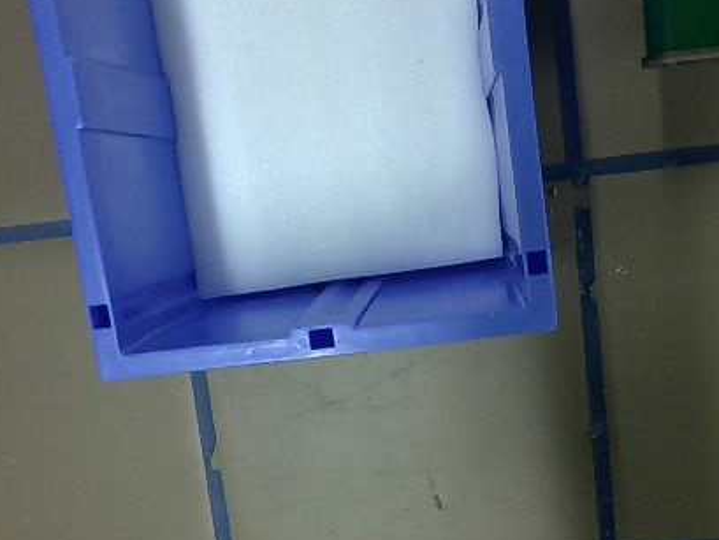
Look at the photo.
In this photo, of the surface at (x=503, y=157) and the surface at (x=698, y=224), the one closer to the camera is the surface at (x=503, y=157).
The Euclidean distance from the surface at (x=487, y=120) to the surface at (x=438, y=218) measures 5.8 centimetres.
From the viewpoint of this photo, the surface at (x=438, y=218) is 44.2 centimetres away.
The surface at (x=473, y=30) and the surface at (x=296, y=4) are 9.5 centimetres apart.
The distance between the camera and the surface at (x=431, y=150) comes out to 43.8 centimetres.
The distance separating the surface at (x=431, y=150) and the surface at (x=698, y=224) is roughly 16.0 centimetres.
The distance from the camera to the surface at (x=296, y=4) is 43.8 centimetres.
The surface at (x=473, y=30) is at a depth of 42.7 centimetres.
